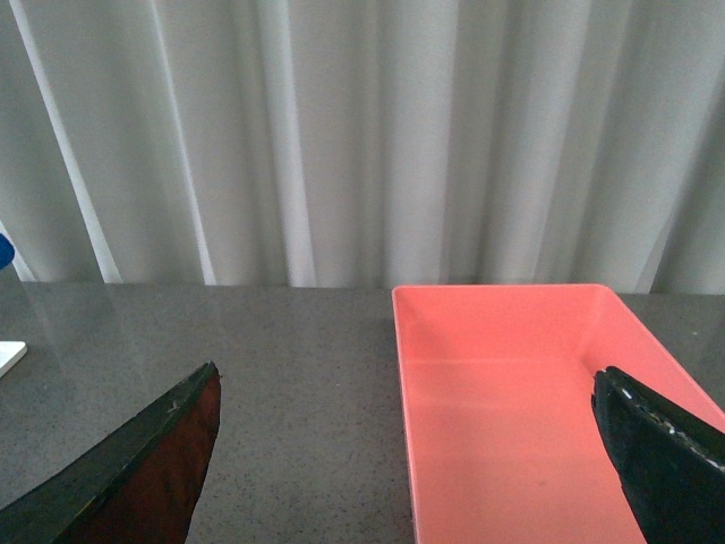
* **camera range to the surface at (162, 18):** 51.8 cm
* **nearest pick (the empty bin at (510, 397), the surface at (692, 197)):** the empty bin at (510, 397)
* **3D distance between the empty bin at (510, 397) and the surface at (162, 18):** 58.5 cm
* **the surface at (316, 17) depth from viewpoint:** 52.2 cm
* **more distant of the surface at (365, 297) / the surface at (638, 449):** the surface at (365, 297)
